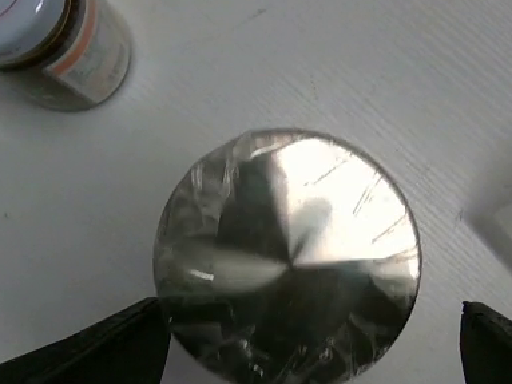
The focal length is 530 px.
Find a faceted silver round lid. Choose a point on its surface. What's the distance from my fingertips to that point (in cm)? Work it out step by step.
Where the fingertips would meet: pixel (311, 311), depth ~ 14.9 cm
Faceted silver round lid: pixel (289, 250), depth ~ 12.2 cm
Forward = object depth - fingertip depth = 12.2 - 14.9 = -2.7 cm
Right of the fingertips ~ -0.4 cm
Down from the fingertips ~ -1.7 cm
Total distance = sqrt(forward**2 + right**2 + down**2) = sqrt((-2.7)**2 + (-0.4)**2 + (-1.7)**2) = 3.2 cm
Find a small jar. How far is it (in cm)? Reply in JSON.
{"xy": [7, 6], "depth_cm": 17.1}
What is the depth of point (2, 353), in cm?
27.1
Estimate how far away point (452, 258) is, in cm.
29.2
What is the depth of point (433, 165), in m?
0.289
